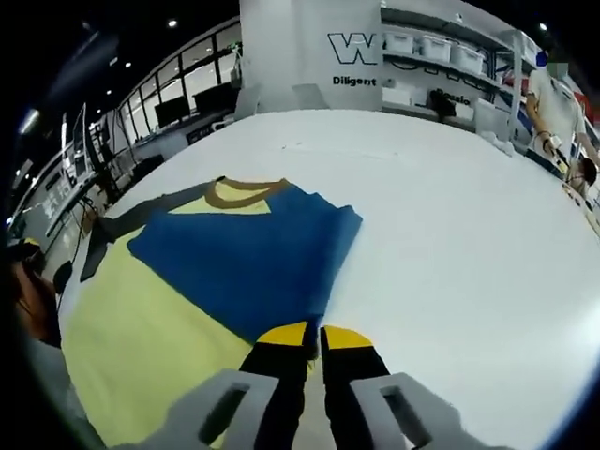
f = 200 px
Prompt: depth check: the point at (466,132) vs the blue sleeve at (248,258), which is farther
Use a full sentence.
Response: Depth comparison of the point at (466,132) and the blue sleeve at (248,258): the farther is the point at (466,132).

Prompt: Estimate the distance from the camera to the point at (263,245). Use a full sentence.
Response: The estimated depth of the point at (263,245) from the camera is 18.3 cm.

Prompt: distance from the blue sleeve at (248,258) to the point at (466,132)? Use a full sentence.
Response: Taking depth into account, the blue sleeve at (248,258) and the point at (466,132) are 97.1 cm apart.

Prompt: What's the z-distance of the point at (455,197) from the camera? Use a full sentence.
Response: The point at (455,197) is at a depth of 22.7 cm.

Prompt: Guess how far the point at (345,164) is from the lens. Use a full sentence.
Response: The image puts the point at (345,164) at a depth of 30.8 cm.

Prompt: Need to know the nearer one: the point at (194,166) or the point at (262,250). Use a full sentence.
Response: Comparing the point at (194,166) with the point at (262,250), the nearer to the camera is the point at (262,250).

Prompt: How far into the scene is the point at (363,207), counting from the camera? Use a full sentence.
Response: From where the picture was taken, the point at (363,207) is about 22.0 cm away.

